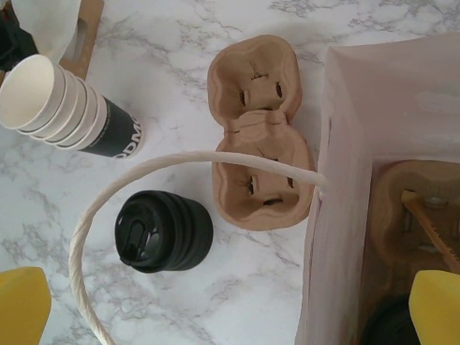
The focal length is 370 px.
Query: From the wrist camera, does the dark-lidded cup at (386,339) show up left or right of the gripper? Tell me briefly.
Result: Right, judging by the image.
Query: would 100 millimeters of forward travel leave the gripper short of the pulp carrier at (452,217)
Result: yep
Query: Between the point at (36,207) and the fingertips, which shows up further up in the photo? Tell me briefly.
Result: The point at (36,207) is further up in the photo.
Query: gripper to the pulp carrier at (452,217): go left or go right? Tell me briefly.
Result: Easy: right.
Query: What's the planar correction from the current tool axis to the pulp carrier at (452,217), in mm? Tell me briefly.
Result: Move 211 millimeters right and 135 millimeters down.
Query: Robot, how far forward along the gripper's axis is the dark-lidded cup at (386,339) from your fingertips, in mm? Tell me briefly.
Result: Approximately 90 millimeters.
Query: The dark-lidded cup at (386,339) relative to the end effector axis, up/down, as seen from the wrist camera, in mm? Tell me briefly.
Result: That's 136 millimeters down, gripper frame.
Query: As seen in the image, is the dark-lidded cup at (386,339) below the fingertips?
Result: Yep.
